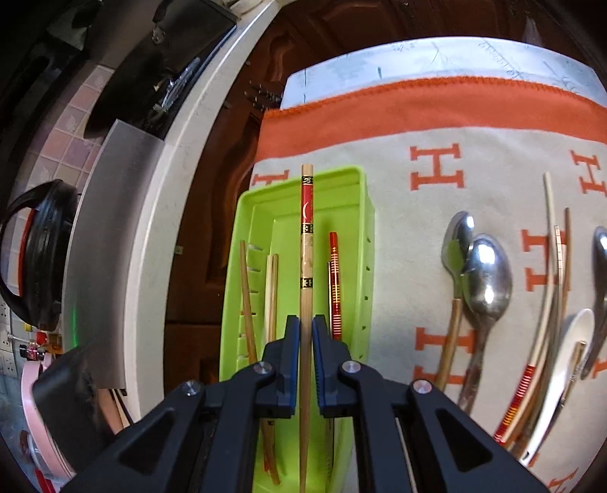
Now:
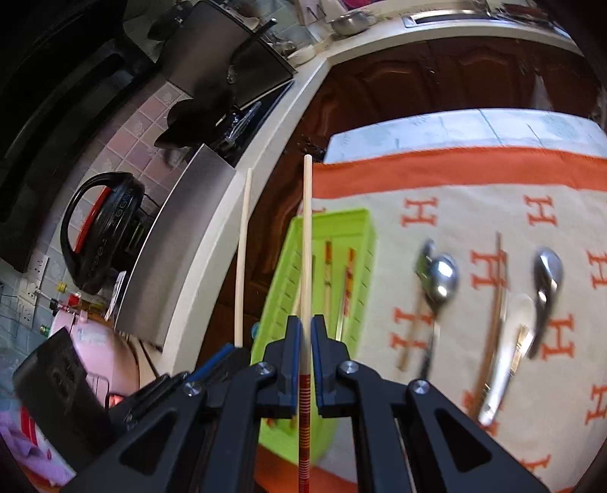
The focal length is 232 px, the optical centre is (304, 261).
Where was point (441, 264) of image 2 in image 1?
[483, 253]
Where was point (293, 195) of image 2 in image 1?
[244, 160]
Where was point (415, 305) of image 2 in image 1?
[448, 322]
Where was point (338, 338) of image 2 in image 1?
hidden
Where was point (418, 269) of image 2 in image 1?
[449, 263]
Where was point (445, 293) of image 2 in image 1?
[495, 302]
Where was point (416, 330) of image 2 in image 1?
[451, 361]
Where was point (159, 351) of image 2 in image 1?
[125, 394]
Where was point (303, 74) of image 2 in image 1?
[247, 20]
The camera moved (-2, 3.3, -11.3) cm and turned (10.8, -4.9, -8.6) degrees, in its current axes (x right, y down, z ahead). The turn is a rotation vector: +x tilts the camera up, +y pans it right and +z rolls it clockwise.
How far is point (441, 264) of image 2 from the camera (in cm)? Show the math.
Same point in image 1: (483, 253)
Lens distortion: too large to triangulate
Depth by eye ≈ 22.3 cm
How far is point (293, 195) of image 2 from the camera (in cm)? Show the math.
Same point in image 1: (244, 160)
Lens distortion: too large to triangulate
Depth by eye ≈ 50.0 cm
